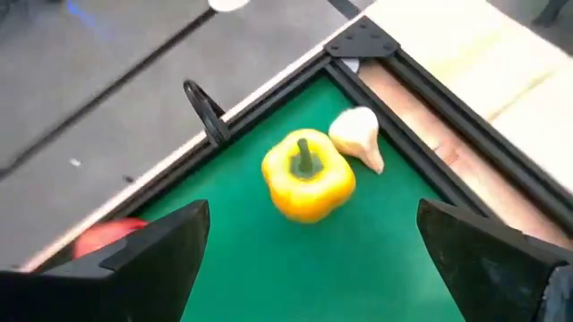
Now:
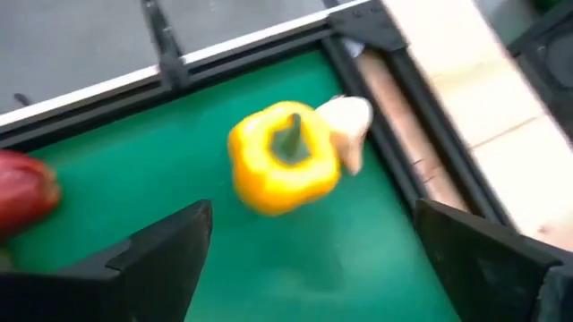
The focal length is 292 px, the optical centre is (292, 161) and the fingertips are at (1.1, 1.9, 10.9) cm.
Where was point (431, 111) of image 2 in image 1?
[437, 98]
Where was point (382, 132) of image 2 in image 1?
[396, 130]
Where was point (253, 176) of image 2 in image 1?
[281, 195]
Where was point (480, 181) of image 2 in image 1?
[508, 148]
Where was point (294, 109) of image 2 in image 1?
[301, 135]
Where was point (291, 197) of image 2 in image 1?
[317, 205]
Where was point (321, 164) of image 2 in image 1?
[334, 172]
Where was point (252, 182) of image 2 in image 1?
[282, 199]
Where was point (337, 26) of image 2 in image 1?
[333, 52]
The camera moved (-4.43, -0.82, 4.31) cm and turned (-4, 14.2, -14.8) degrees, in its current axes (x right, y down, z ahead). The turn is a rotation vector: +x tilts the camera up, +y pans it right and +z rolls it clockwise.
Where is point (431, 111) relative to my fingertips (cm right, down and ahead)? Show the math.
In image 1: (437, 98)
Lens distortion: small
Corrected for the turn = (437, 98) rotated by (4, -14.2, 14.8) degrees = (370, 111)
Disparity in x = 370 - 431 = -61 px
Pixels from centre = 370 - 292 = 78 px
Depth = (focal length * move right - pixels from centre * move ahead) / disparity = (292 * (-4.43) - 78 * 4.31) / (-61) = (-1293.56 - 336.18) / (-61) = -1629.74 / (-61) = 26.7 cm
Right of the camera: about 12.8 cm
Down from the camera: about -4.7 cm
From the fingertips = (right, down, depth) - fingertips = (12.8, -4.7, 26.7) - (1.1, 1.9, 10.9) = (11.7, -6.6, 15.8) cm
Between the fingers? no
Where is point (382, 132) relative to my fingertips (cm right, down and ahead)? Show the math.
In image 1: (396, 130)
Lens distortion: small
Corrected for the turn = (396, 130) rotated by (4, -14.2, 14.8) degrees = (327, 129)
Disparity in x = 327 - 382 = -55 px
Pixels from centre = 327 - 292 = 35 px
Depth = (focal length * move right - pixels from centre * move ahead) / disparity = (292 * (-4.43) - 35 * 4.31) / (-55) = (-1293.56 - 150.85) / (-55) = -1444.41 / (-55) = 26.3 cm
Right of the camera = (x - centre x) * depth / focal length = (382 - 292) * 26.3 / 292 = 8.1 cm
Down from the camera = (y - centre y) * depth / focal length = (132 - 161) * 26.3 / 292 = -2.6 cm
From the fingertips = (right, down, depth) - fingertips = (8.1, -2.6, 26.3) - (1.1, 1.9, 10.9) = (7.0, -4.5, 15.4) cm
Between the fingers? no
